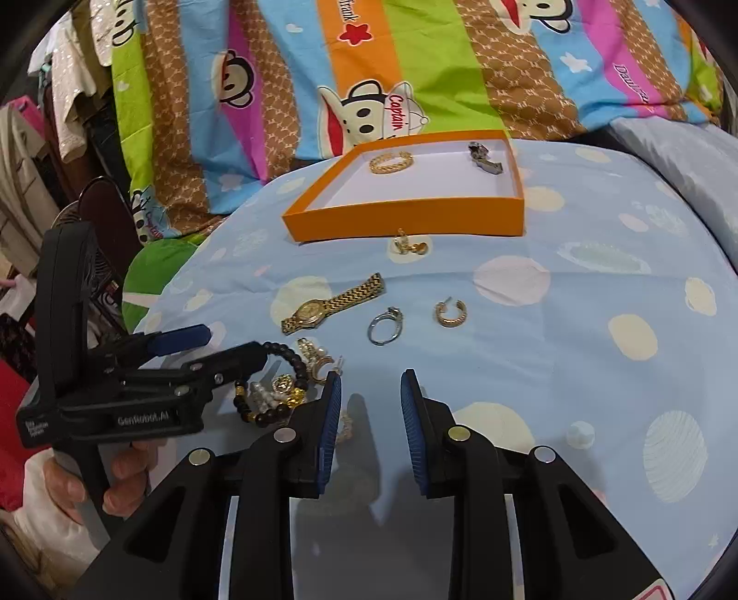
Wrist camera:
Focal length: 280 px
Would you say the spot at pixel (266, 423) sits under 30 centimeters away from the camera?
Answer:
Yes.
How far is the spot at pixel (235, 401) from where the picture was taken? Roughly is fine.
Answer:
Approx. 16 centimeters.
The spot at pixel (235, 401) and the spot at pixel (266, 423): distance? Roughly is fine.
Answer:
Approx. 4 centimeters.
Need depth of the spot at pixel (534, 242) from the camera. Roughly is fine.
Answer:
Approx. 18 centimeters.
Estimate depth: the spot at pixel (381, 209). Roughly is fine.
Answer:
Approx. 21 centimeters.
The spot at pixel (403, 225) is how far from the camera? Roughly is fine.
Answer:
Approx. 21 centimeters.
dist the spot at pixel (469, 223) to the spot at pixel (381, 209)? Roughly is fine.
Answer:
Approx. 7 centimeters.
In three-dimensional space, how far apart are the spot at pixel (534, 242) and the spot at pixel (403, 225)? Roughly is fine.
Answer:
Approx. 10 centimeters.
